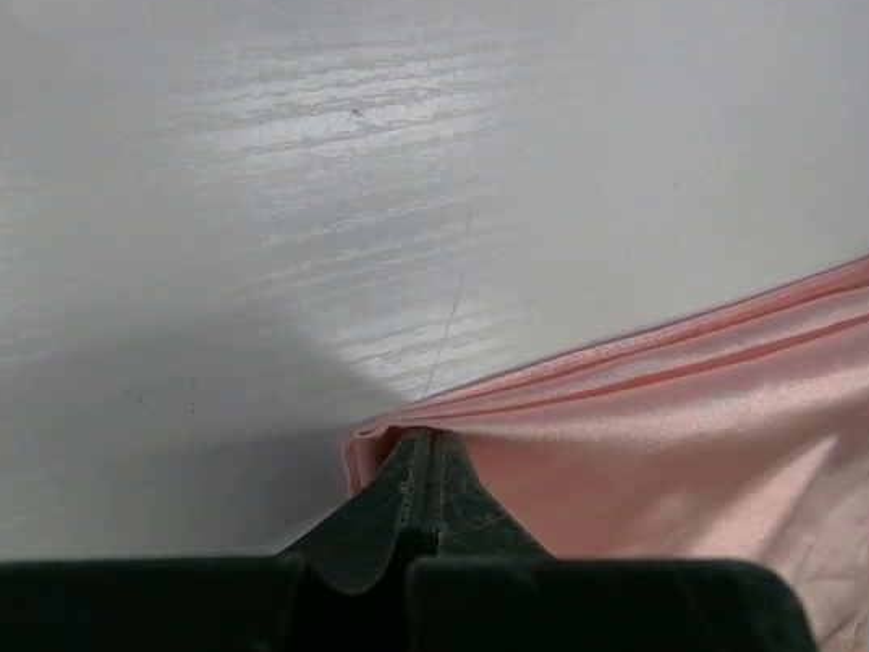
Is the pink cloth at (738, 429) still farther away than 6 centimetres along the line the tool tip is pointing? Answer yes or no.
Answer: no
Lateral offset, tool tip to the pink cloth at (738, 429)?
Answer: right by 3.9 inches
